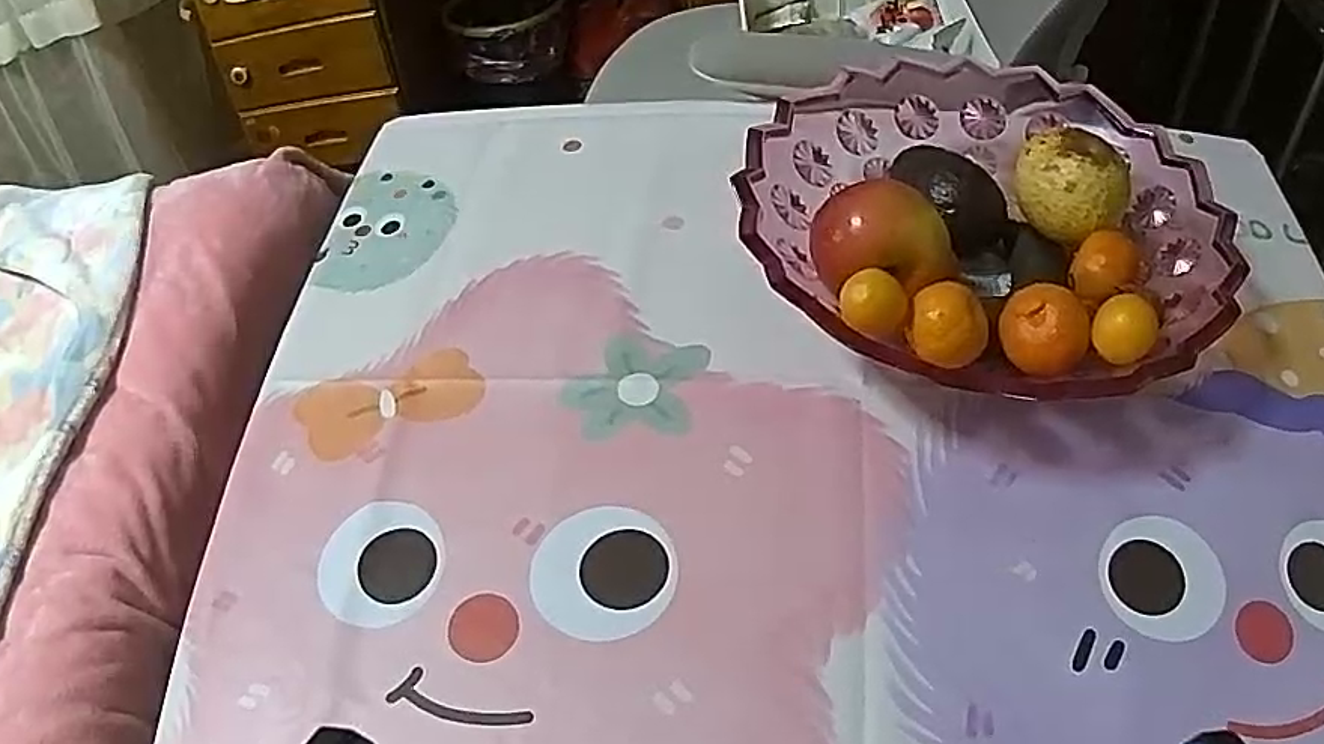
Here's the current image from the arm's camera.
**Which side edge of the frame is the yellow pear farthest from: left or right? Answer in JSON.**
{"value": "left"}

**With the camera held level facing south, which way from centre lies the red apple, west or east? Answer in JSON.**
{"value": "west"}

